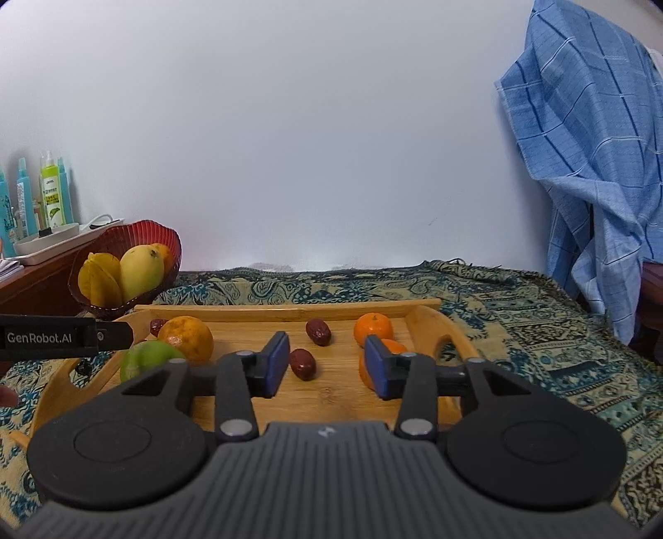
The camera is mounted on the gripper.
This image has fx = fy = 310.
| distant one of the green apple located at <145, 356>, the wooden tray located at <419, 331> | The wooden tray. |
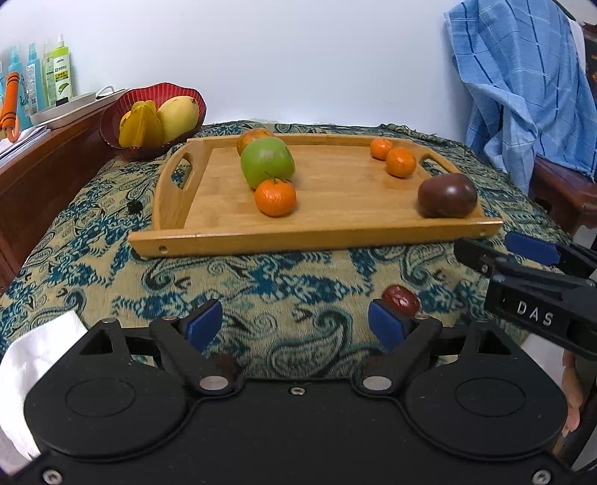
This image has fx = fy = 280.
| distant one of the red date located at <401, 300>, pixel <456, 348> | The red date located at <401, 300>. |
